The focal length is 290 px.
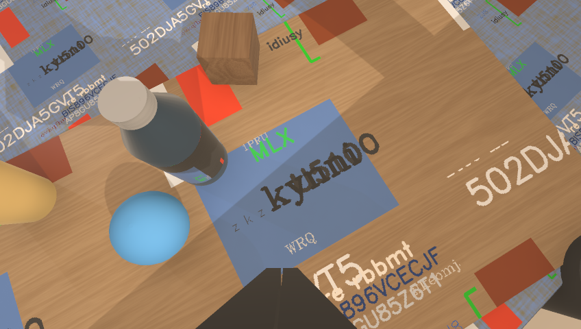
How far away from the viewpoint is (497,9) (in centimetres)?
35.3

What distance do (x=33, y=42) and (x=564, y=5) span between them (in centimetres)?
65.7

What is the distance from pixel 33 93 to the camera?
0.347m

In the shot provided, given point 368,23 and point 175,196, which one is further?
point 368,23

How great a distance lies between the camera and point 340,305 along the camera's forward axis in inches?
10.92

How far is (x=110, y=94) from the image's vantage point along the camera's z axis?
0.175 meters

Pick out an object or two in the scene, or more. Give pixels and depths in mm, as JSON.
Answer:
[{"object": "ball", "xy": [149, 227], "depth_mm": 238}, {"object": "block", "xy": [229, 48], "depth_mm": 289}, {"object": "bottle", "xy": [163, 131], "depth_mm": 196}]

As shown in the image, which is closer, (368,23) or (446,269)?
(446,269)

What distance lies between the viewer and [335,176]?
12.10 inches

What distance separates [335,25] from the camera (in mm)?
352

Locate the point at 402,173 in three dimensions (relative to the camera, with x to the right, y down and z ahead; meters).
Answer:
(0.118, 0.010, 0.306)

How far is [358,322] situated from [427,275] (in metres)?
0.080

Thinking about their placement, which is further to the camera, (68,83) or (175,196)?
(68,83)

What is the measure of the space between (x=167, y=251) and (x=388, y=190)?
0.719 feet

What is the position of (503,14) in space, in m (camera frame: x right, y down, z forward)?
(0.257, -0.182, 0.351)

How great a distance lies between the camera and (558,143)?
0.308m

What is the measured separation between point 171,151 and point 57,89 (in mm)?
252

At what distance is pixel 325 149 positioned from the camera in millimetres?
315
